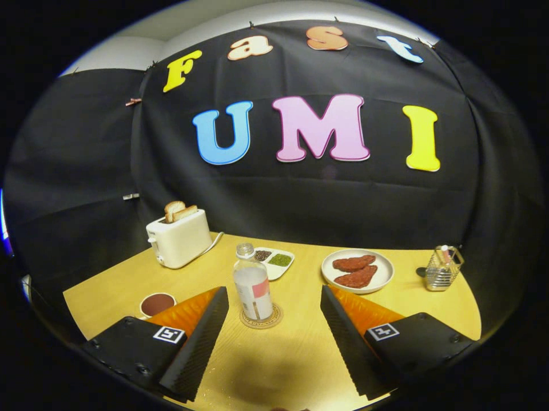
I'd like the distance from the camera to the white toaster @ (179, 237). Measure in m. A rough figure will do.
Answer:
0.53 m.
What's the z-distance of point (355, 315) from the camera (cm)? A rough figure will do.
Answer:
9 cm.
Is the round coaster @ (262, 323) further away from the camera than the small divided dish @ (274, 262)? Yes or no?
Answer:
No.
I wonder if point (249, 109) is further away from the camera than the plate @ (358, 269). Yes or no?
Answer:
Yes.
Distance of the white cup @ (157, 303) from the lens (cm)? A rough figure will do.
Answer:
26 cm.
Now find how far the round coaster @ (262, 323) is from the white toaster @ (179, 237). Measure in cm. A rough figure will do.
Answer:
39 cm.
